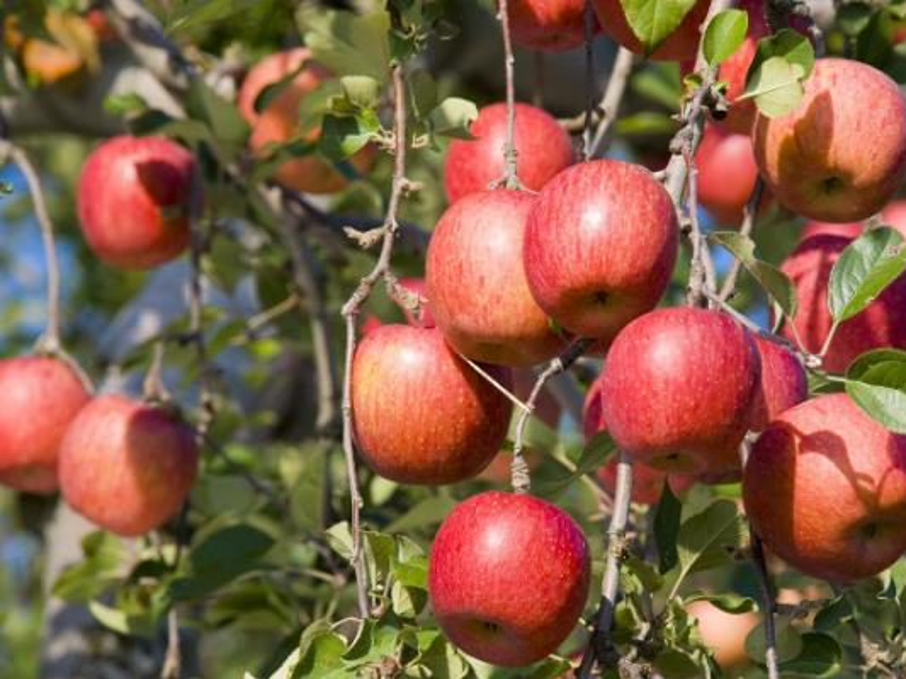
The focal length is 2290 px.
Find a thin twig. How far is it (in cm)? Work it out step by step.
Pixel: (531, 405)
Opposite edges: (514, 490), (577, 339)
Span in pixels = sqrt((577 - 514)**2 + (490 - 339)**2) = 164 px
True span ~ 7.9 cm
Distance from the camera = focal length * true span / span in pixels = 2290 * 7.9 / 164 = 110.3 cm
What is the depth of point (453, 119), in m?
1.26
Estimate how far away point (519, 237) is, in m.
1.11
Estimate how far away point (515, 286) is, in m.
1.10
